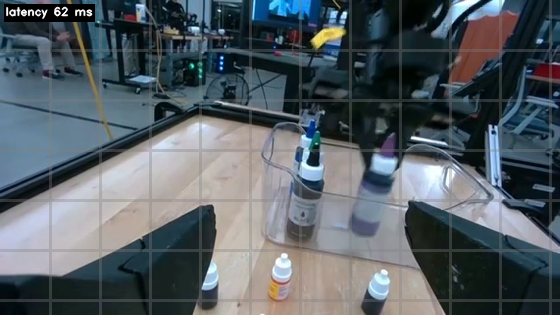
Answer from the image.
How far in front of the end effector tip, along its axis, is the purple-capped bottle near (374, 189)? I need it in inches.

Around 7.2 in.

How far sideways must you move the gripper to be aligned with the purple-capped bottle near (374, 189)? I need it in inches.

Right 3.5 in.

